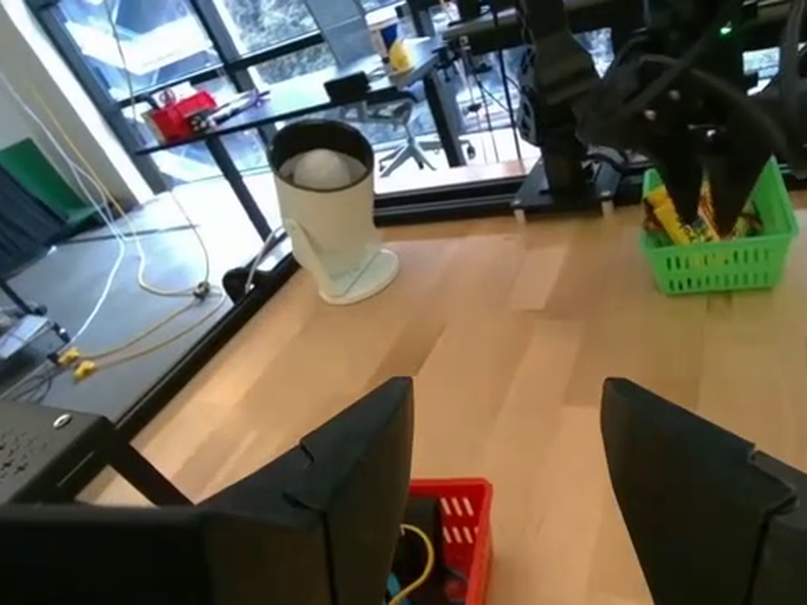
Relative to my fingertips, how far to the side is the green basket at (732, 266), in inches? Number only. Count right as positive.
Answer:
8.2
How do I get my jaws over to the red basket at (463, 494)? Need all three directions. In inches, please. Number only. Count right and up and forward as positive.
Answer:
[-0.3, -5.9, 6.2]
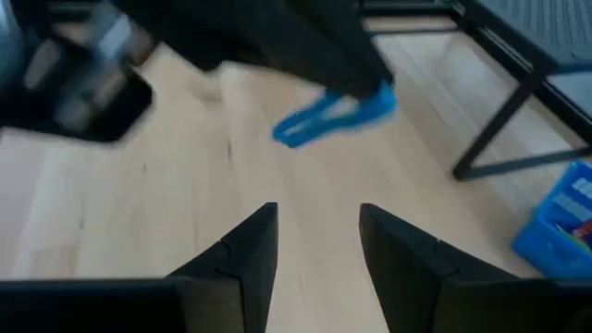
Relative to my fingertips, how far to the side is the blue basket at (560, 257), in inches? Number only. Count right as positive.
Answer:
8.7
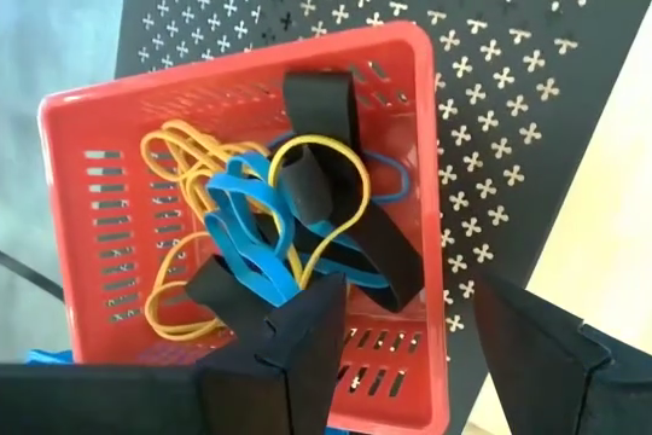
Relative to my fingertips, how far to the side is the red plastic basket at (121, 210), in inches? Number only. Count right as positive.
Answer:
-4.6
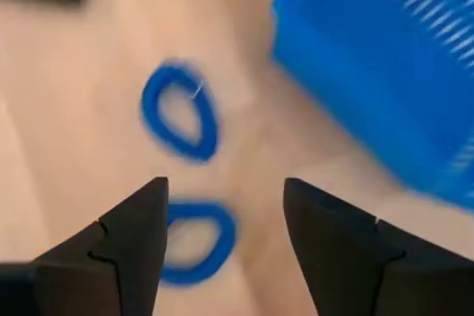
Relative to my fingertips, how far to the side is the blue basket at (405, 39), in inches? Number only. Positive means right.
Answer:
4.8
